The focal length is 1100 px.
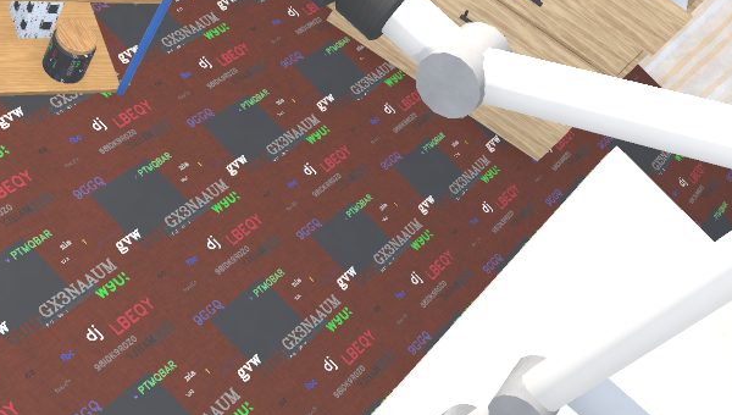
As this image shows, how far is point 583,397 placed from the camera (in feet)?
3.94

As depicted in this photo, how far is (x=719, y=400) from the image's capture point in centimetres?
134.9

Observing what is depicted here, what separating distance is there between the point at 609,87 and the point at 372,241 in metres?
1.59

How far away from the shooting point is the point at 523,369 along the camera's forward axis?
3.344ft

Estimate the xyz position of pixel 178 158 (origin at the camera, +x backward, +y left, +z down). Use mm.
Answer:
(-2252, 385, -102)

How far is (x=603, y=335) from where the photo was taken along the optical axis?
0.92 metres

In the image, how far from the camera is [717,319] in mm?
1434

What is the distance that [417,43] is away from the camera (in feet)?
2.83

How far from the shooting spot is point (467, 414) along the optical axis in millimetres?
1101

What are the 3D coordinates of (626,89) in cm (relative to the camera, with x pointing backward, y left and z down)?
(-80.5, -19.0, -8.6)

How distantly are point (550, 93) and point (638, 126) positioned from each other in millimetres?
70

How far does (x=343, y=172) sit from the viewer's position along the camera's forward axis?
245.7 centimetres

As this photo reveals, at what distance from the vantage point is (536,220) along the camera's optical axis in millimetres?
2686

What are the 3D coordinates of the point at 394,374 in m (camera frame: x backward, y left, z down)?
(-2.219, -0.058, 0.337)
